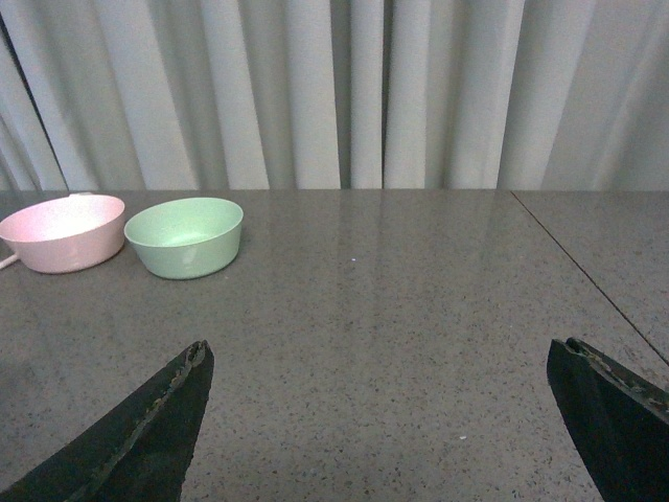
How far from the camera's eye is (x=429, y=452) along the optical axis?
0.812ft

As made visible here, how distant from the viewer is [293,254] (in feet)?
1.503

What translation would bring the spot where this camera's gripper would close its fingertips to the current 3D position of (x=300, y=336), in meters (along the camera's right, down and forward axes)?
(-0.036, 0.043, 0.240)

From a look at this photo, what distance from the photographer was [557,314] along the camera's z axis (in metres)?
0.362

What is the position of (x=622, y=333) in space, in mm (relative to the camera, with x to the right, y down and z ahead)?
(237, 64, 340)

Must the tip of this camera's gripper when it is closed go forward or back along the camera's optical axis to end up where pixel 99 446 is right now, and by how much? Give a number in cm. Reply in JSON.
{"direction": "back", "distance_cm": 3.6}

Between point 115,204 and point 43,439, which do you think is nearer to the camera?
point 43,439

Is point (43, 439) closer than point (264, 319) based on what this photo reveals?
Yes

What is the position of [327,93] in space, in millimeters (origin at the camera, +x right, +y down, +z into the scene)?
(-10, -219, 560)

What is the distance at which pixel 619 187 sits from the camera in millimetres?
651

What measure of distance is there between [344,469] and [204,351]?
0.180 metres

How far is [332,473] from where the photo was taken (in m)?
0.237

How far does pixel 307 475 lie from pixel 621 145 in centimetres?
65.7

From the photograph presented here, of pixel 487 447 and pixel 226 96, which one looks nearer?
pixel 487 447

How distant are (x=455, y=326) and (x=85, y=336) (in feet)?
1.010

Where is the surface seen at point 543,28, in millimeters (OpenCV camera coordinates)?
(264, -289, 523)

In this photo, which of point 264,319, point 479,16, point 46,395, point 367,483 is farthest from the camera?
point 479,16

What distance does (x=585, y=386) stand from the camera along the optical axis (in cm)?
8.6

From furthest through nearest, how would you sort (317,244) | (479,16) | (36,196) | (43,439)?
(36,196) → (479,16) → (317,244) → (43,439)

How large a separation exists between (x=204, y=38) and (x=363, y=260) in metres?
0.371

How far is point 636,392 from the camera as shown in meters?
0.076

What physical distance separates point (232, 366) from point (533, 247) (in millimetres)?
353

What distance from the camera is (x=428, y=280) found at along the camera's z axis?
41.0 centimetres

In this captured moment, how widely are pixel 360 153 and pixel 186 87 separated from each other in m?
0.266

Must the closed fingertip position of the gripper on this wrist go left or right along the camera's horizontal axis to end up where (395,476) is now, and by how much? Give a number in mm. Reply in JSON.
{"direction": "right", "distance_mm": 27}

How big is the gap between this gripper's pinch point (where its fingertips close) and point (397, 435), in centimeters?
18.3

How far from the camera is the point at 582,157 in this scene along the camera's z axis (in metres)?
0.626
